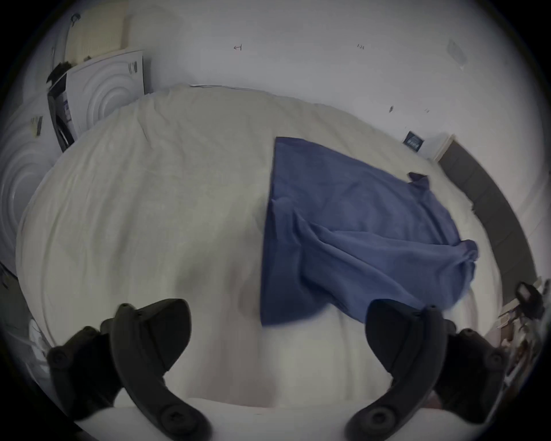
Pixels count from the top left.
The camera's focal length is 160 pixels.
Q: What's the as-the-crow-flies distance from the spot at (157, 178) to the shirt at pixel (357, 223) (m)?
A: 0.297 metres or so.
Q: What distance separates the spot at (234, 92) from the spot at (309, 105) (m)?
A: They're about 0.360 metres apart.
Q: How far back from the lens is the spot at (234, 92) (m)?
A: About 0.574 metres from the camera.
